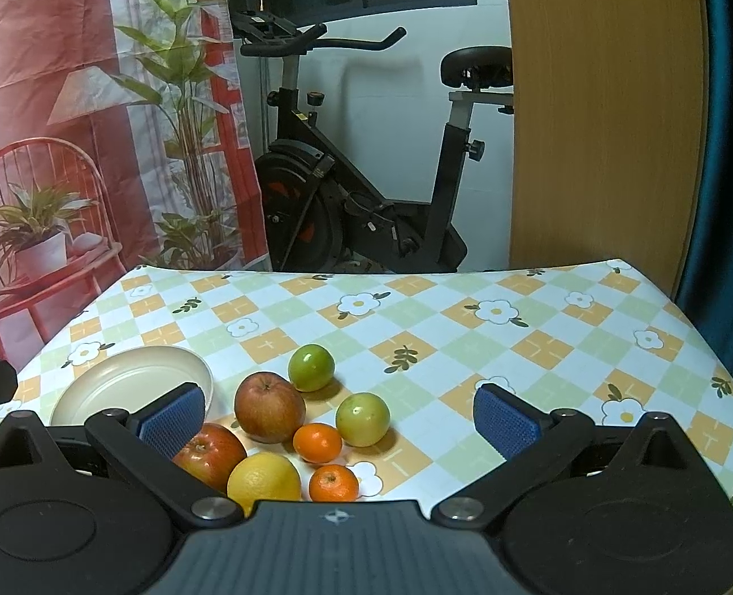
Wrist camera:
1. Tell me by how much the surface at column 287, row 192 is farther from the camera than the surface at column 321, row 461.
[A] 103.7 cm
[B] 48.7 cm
A
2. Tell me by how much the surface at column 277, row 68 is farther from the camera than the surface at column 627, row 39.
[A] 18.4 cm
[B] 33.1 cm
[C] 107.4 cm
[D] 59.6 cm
C
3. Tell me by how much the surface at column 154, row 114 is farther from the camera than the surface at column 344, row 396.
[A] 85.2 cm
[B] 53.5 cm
B
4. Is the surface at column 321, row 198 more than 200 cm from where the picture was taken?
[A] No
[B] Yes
A
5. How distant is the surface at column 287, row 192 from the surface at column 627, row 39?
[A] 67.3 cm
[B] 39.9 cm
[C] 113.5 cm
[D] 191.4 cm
C
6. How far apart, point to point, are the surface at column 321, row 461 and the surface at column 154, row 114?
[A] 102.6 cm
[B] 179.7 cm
A
